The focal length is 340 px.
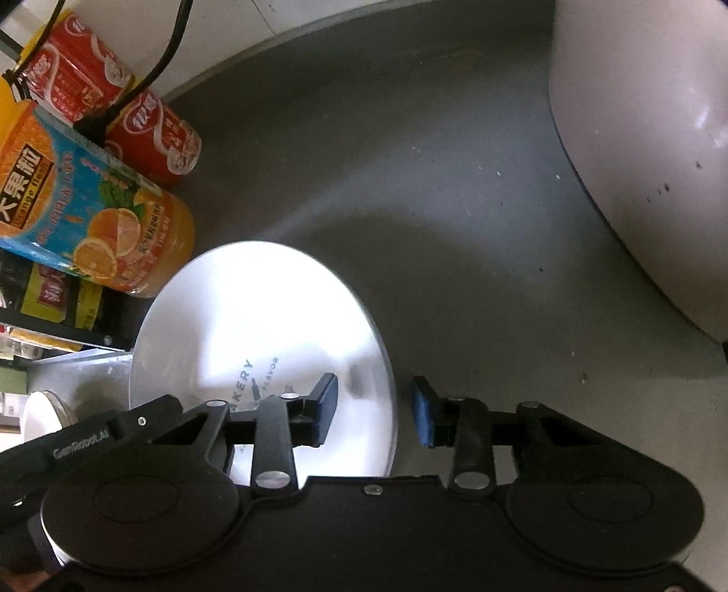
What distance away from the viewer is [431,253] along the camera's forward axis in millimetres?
175

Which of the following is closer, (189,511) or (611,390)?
(189,511)

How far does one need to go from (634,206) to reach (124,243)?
10.34 inches

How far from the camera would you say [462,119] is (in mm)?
187

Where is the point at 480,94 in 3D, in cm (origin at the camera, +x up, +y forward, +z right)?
(13.7, 18.8, 7.2)

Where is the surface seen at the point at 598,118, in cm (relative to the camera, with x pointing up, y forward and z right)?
(7.5, 10.1, 9.3)

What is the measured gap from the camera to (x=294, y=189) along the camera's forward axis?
0.21m

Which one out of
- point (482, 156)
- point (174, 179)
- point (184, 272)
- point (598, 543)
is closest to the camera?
point (598, 543)

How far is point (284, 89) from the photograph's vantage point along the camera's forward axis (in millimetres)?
227

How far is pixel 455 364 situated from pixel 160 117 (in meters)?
0.27

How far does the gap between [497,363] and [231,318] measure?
5.45 inches

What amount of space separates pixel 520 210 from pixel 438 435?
129 millimetres

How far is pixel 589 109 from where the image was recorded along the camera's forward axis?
10.4 centimetres

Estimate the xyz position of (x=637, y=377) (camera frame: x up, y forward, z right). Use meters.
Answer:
(-0.040, 0.131, 0.135)

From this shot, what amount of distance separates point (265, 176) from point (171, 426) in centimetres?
19.1

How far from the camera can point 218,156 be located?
0.784 feet

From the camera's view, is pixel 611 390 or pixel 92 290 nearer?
pixel 611 390

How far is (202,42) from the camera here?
18.3cm

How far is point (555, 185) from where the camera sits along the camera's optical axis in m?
0.16

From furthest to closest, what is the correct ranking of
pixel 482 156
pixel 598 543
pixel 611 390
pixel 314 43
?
pixel 314 43, pixel 482 156, pixel 611 390, pixel 598 543

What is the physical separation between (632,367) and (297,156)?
0.24 metres

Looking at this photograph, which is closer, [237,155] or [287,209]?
[287,209]

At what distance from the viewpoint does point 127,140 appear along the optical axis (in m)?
0.18
